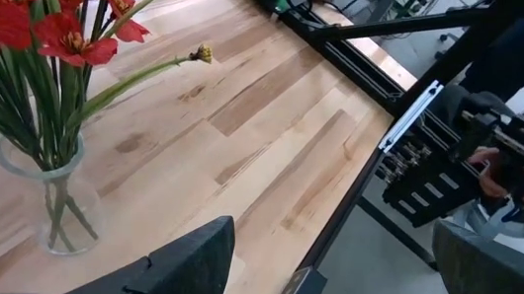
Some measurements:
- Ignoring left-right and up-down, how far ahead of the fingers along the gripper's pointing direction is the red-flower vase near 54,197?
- ~12.2 centimetres
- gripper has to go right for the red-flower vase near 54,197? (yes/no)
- no
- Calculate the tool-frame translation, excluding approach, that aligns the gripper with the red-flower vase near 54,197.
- 20.2 centimetres left; 3.9 centimetres down
